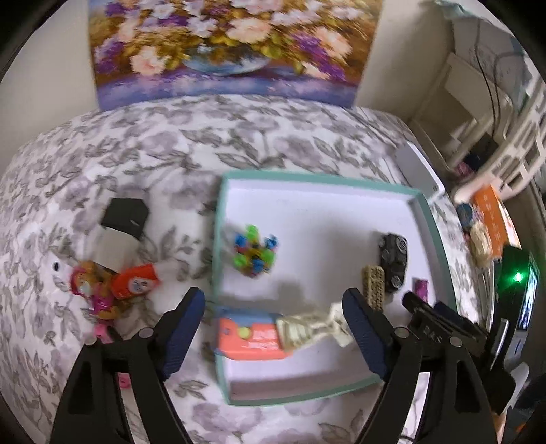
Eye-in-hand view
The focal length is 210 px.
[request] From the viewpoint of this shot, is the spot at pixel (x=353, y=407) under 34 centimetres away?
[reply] yes
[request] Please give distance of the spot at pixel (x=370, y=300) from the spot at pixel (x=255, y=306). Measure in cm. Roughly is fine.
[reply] approx. 12 centimetres
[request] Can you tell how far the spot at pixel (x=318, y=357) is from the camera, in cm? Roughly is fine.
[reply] approx. 18 centimetres
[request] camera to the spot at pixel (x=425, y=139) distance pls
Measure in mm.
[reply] approx. 425 millimetres
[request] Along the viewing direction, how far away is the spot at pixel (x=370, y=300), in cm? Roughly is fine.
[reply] approx. 19 centimetres
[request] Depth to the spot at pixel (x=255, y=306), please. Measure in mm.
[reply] approx. 190 millimetres
